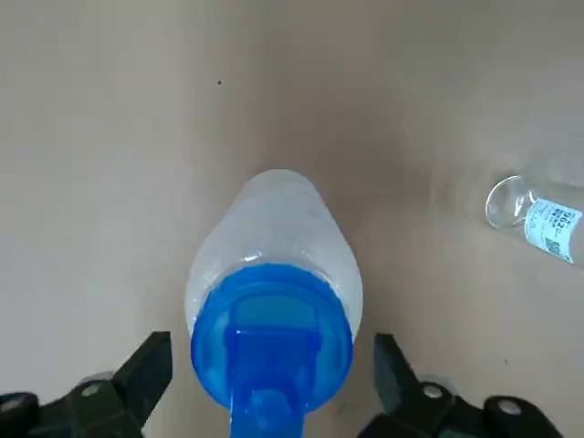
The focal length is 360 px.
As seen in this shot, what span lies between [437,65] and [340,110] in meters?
0.10

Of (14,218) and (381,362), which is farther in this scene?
(14,218)

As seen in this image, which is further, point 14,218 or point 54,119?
point 14,218

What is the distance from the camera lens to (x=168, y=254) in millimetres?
373

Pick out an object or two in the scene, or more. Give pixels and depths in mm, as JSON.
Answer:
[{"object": "blue-capped bottle", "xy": [271, 265], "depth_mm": 134}]

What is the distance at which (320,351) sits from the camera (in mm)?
125

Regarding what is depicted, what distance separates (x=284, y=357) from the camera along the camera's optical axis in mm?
120

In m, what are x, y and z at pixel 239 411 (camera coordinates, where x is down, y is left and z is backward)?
(0.062, 0.018, -0.116)

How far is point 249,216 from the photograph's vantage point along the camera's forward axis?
0.608ft

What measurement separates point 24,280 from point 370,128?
1.298 ft

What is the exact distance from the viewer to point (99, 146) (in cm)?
34.4

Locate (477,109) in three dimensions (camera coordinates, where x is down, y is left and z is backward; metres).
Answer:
(-0.114, -0.182, -0.347)

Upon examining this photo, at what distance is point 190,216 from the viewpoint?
1.195ft

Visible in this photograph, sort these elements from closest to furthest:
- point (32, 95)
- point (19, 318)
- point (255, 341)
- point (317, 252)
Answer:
point (255, 341) < point (317, 252) < point (32, 95) < point (19, 318)

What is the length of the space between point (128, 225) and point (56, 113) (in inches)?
4.92

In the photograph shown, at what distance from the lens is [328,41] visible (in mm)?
328

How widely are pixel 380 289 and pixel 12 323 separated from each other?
1.332ft

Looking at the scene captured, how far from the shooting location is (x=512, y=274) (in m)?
0.39
